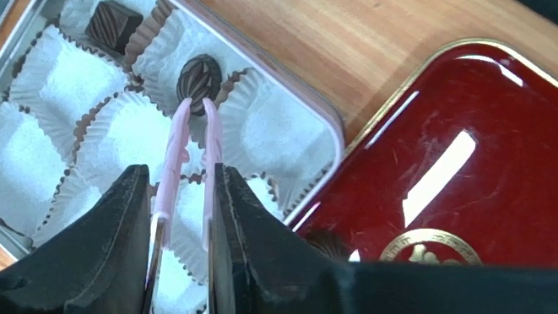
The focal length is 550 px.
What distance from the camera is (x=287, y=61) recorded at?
0.319 meters

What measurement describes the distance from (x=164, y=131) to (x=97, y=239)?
9.15 inches

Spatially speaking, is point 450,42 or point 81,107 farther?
point 81,107

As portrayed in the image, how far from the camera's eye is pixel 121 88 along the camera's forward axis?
0.309 metres

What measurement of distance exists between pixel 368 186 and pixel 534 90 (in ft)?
0.317

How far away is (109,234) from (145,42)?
0.747ft

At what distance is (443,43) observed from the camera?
0.307 m

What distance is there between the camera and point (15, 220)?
0.331 m

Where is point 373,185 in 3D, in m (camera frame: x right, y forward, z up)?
(0.051, 0.324, -0.015)

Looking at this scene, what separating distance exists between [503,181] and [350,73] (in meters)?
0.097

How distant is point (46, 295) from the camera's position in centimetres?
3.9

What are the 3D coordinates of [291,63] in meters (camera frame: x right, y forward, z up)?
(0.007, 0.319, 0.054)

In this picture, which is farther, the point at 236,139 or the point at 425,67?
the point at 236,139

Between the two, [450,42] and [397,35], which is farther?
[397,35]

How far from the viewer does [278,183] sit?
0.309 m

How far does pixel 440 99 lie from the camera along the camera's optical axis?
0.310 meters

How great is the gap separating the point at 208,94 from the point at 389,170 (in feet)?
0.361

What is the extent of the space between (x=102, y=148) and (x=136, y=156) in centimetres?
2.2

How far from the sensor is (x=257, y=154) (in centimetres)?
31.5

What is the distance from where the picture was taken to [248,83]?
299mm

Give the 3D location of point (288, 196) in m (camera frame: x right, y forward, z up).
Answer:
(0.004, 0.309, -0.021)
